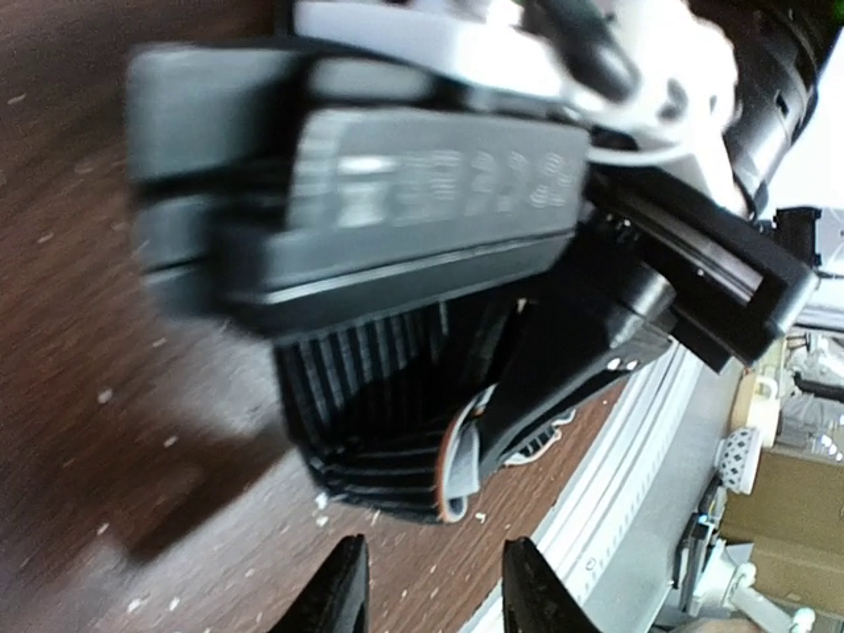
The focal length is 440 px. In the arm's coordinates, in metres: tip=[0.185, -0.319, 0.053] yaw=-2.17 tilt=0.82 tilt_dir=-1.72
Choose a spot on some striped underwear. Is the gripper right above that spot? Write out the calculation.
Striped underwear: pixel (376, 396)
Going straight down, the gripper lands at: (359, 506)
Error right in the image: about 0.011 m
Error up in the image: about 0.030 m
Image right, in the arm's axes = (cos(yaw), sin(yaw)) = (cos(-2.17), sin(-2.17)) = (-0.564, -0.826)
Image up, in the arm's axes = (-sin(yaw), cos(yaw)) = (0.826, -0.564)
Move = error right * image right + error up * image up = 0.011 * (-0.564, -0.826) + 0.030 * (0.826, -0.564) = (0.019, -0.026) m
Target = tip + move = (0.185, -0.319) + (0.019, -0.026) = (0.204, -0.345) m
Distance to move = sqrt(0.019^2 + (-0.026)^2) = 0.032 m
Lined up (within 0.02 m)? 0.032 >= 0.02, so no
